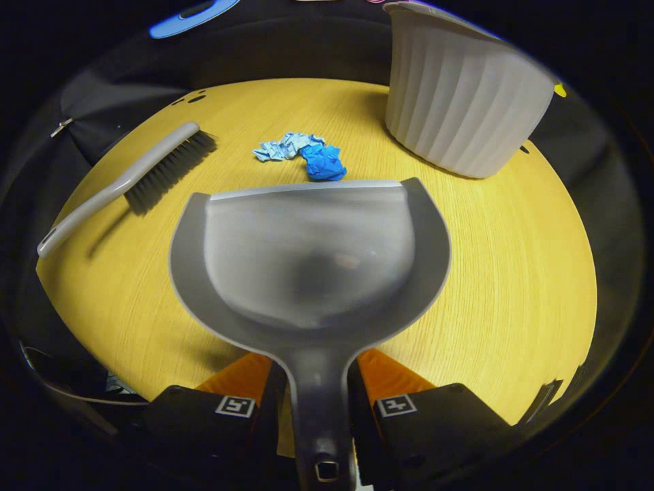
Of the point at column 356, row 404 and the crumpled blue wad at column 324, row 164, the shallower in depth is the point at column 356, row 404.
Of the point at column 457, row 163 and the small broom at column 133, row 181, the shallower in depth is the small broom at column 133, row 181.
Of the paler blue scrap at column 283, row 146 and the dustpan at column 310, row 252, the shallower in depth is the dustpan.
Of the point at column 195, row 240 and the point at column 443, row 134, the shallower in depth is the point at column 195, row 240.
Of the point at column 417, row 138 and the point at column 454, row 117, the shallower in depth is the point at column 454, row 117.
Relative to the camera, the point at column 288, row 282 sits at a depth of fifteen centimetres.
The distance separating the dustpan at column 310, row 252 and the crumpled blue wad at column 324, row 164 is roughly ten centimetres.
